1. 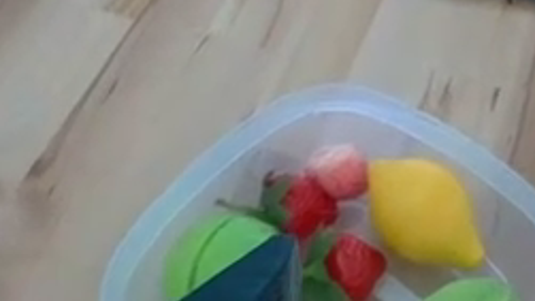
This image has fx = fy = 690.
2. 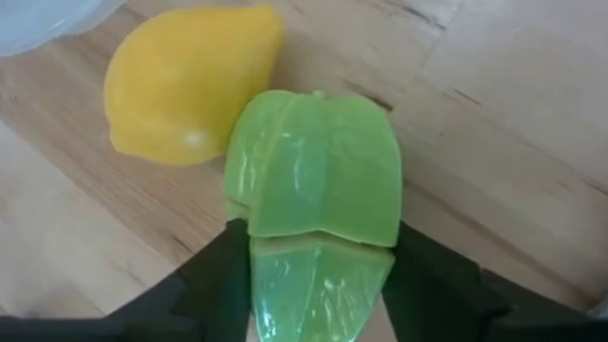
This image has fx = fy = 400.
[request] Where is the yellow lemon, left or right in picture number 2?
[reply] Left.
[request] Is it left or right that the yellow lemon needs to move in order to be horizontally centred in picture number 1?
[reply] Left.
